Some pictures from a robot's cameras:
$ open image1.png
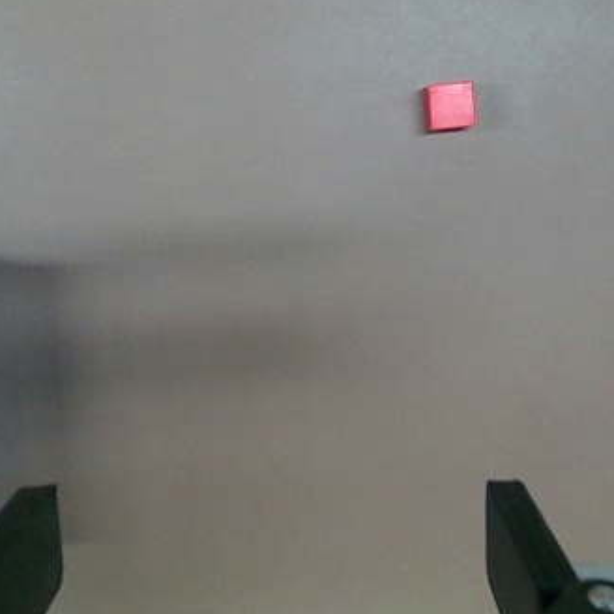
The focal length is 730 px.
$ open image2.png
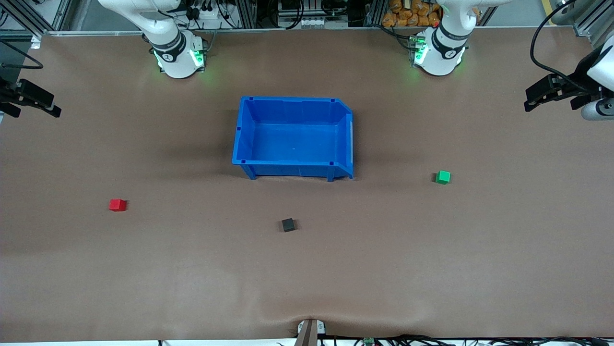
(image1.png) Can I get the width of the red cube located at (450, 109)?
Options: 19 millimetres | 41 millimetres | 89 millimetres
41 millimetres
